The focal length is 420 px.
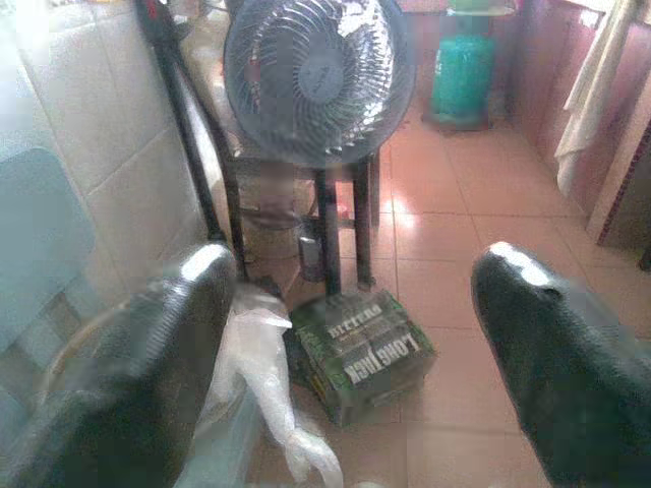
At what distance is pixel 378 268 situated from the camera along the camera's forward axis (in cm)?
118.4

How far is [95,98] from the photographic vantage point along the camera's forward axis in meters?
0.719

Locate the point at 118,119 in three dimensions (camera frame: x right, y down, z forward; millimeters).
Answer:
(-395, -235, 780)

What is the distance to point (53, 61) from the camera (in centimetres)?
62.9

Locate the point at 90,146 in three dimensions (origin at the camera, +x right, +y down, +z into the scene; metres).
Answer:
(-0.411, -0.168, 0.714)

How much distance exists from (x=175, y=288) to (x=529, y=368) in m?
0.066

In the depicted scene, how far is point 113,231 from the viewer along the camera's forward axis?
2.572 ft

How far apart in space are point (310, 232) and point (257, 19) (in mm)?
634

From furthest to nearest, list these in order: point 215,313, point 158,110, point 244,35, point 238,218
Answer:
point 238,218
point 158,110
point 244,35
point 215,313

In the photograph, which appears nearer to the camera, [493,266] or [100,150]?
[493,266]

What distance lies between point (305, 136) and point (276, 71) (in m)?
0.093

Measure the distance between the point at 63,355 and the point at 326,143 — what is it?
49.2 centimetres

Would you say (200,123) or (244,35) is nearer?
(244,35)

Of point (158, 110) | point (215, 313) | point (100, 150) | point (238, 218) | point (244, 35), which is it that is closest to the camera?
point (215, 313)

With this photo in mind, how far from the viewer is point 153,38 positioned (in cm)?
83.7

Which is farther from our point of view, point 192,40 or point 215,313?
point 192,40

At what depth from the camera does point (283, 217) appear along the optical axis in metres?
1.137

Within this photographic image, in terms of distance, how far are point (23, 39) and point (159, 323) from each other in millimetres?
711

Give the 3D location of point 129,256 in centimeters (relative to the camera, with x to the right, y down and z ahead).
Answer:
(-39.8, 2.7, 83.2)

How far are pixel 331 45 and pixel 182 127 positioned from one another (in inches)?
20.69

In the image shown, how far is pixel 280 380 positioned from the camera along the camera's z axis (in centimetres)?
55.9

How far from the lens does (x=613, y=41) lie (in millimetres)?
1096

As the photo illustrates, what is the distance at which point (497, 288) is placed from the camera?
0.294 ft
